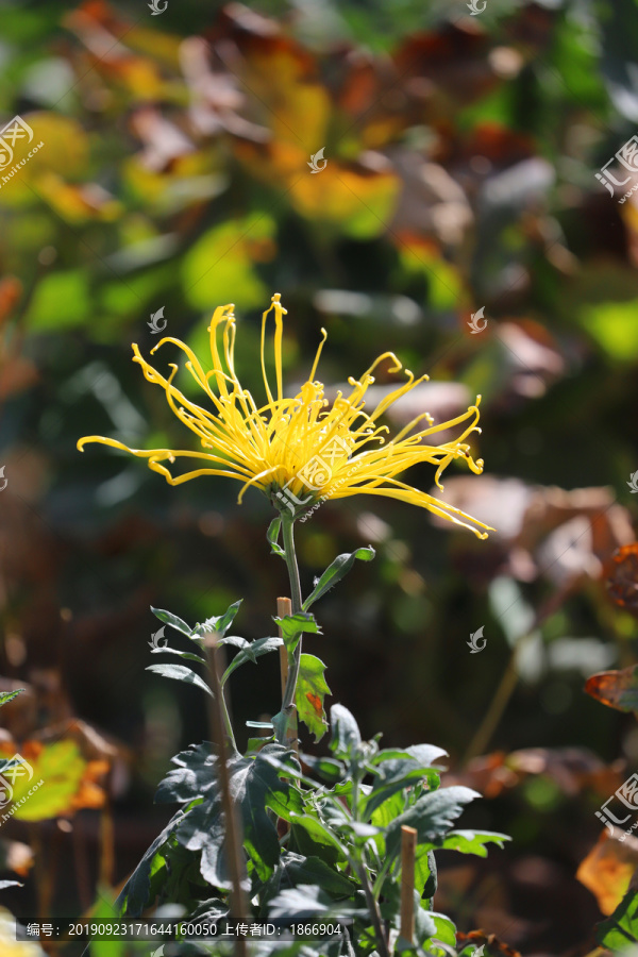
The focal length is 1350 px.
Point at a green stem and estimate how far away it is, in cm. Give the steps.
Position in the image: (295, 606)
Edges: (290, 517), (290, 704)
Apparent size = 704 − 517 = 187 px
Actual size ≈ 7.1 cm
Depth = focal length × actual size ÷ apparent size = 1350 × 7.1 ÷ 187 = 51.3 cm
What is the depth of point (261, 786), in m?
0.47
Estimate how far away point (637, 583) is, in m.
0.60
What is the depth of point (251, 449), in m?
0.53
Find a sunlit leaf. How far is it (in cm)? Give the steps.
Position in the image: (312, 694)
Edges: (308, 655), (315, 740)
Apparent size = √((315 − 308)² + (740 − 655)²) = 85 px
Actual size ≈ 3.2 cm
Depth = focal length × actual size ÷ apparent size = 1350 × 3.2 ÷ 85 = 50.8 cm
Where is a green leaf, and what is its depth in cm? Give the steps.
Position in the image: (246, 798)
Edges: (182, 753), (278, 859)
Apparent size = √((278 − 182)² + (859 − 753)²) = 143 px
Actual size ≈ 5.0 cm
Depth = focal length × actual size ÷ apparent size = 1350 × 5.0 ÷ 143 = 47.2 cm
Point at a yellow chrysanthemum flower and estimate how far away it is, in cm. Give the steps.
Position in the image: (301, 433)
Edges: (81, 439), (480, 471)
Apparent size = √((480 − 81)² + (471 − 439)²) = 400 px
Actual size ≈ 15.6 cm
Depth = focal length × actual size ÷ apparent size = 1350 × 15.6 ÷ 400 = 52.6 cm
